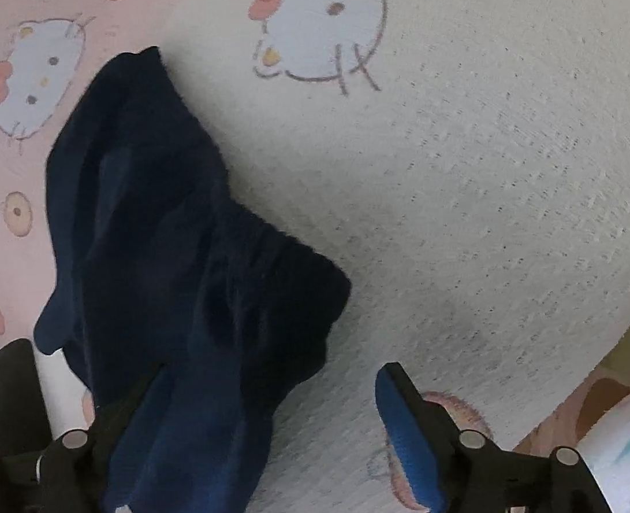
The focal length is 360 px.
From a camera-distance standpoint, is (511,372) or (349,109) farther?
(349,109)

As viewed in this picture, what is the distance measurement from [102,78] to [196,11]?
3.96 inches

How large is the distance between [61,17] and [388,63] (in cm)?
45.2

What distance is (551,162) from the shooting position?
0.378ft

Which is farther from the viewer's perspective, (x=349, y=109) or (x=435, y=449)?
(x=349, y=109)

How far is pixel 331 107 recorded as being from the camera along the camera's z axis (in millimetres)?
170

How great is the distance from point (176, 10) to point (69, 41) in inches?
7.78

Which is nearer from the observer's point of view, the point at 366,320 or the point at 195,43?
the point at 366,320

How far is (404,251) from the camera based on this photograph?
5.79 inches

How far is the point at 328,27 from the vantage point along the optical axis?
17.3cm

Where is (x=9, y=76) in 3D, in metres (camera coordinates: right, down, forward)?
(-0.404, -0.255, 0.306)

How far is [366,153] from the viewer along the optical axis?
15.9 cm

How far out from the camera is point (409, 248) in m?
0.146

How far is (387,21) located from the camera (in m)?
0.154

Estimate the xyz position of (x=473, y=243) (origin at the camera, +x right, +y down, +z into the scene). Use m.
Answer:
(0.063, -0.006, 0.132)

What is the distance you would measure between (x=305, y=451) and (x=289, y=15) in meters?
0.251

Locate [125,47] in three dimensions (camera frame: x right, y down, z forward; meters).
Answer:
(-0.199, -0.232, 0.303)

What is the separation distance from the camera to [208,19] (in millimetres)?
233

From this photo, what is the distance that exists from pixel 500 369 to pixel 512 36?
0.142 metres

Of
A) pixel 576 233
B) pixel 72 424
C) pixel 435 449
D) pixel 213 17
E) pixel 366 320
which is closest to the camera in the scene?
pixel 435 449

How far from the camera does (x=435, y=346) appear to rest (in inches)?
5.39

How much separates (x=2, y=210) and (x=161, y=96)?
1.247 feet

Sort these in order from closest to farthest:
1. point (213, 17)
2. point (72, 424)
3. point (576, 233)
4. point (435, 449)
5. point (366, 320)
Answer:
point (435, 449)
point (576, 233)
point (366, 320)
point (213, 17)
point (72, 424)
